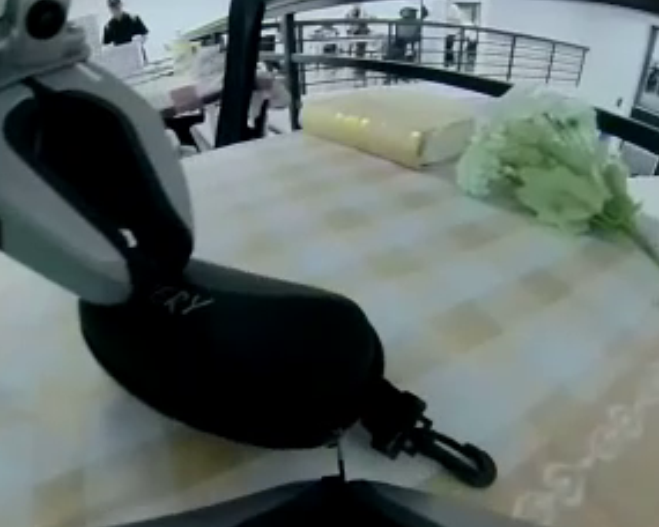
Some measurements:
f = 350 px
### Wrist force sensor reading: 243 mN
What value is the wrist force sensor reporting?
The wrist force sensor is reporting 243 mN.

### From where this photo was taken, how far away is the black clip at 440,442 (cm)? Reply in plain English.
The camera is separated from the black clip at 440,442 by 12.2 centimetres.

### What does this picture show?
A black zip-up case with a clip lies on a cloth-covered table near a yellow book and a bunch of pale flowers, with people and railings in the background.

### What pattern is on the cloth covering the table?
The cloth has a checked pattern in pale and tan tones.

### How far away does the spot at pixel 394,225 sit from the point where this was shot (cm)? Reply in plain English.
Along the camera's viewing axis, the spot at pixel 394,225 is 27.0 centimetres out.

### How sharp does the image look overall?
Soft and slightly blurry

